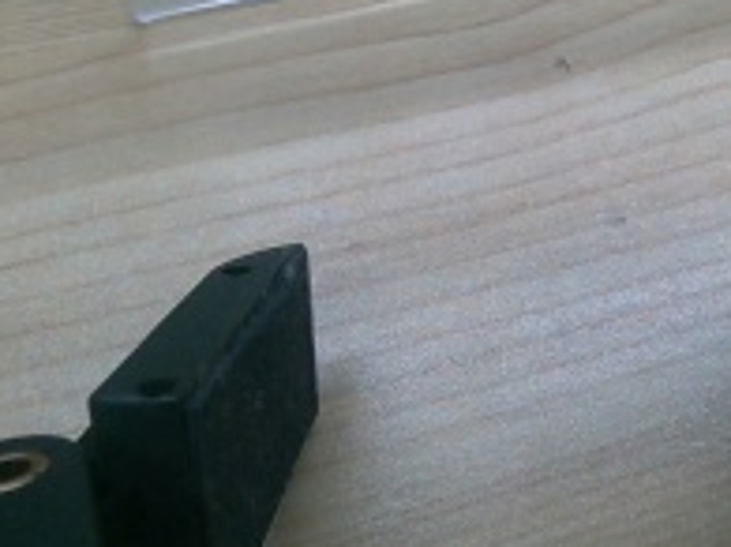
(1) Who is nearer to the camera, pixel x=170, y=376 or pixel x=99, y=361?
Solution: pixel x=170, y=376
(2) I want to know how far pixel x=331, y=312 is from the camera. (in metres)
Solution: 0.150
(3) What distance separates pixel x=185, y=421 from the camera (metres)?
Solution: 0.072
